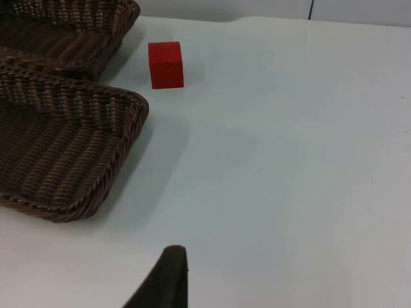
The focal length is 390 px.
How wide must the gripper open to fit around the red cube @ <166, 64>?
4.8cm
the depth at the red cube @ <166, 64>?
56.4cm
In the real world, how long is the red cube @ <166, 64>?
6.8cm
